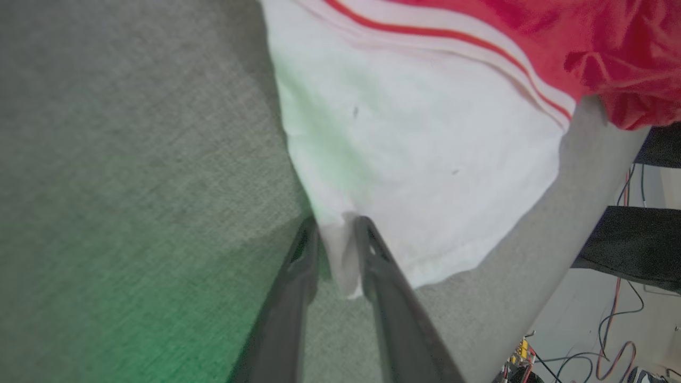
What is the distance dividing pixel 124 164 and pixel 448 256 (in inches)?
5.40

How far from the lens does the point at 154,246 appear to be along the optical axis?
0.269 feet

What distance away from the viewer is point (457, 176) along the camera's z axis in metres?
0.126

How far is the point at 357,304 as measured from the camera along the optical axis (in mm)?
117

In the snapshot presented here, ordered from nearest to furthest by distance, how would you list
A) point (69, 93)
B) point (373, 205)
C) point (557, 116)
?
1. point (69, 93)
2. point (373, 205)
3. point (557, 116)

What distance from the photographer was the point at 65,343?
2.94 inches

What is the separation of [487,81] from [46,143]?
0.172 meters

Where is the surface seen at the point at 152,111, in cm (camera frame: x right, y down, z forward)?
(-5.7, -2.2, 7.9)

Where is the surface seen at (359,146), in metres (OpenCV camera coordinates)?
(0.008, -0.014, 0.100)

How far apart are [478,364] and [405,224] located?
0.434ft

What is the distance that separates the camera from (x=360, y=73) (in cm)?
9.8

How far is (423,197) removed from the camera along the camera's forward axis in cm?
11.9

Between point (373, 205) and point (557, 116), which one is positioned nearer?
point (373, 205)

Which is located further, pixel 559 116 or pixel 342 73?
pixel 559 116

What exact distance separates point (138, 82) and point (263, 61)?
38mm

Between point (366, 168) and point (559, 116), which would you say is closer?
point (366, 168)

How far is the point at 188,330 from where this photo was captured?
89 millimetres

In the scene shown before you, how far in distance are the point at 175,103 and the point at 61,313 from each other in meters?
0.073

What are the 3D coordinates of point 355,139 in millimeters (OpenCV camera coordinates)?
(6, -17, 99)

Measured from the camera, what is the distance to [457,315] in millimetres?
152

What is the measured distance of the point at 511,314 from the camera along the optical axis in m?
0.176

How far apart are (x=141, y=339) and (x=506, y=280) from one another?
7.65 inches

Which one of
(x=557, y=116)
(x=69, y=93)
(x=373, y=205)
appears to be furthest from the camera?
(x=557, y=116)
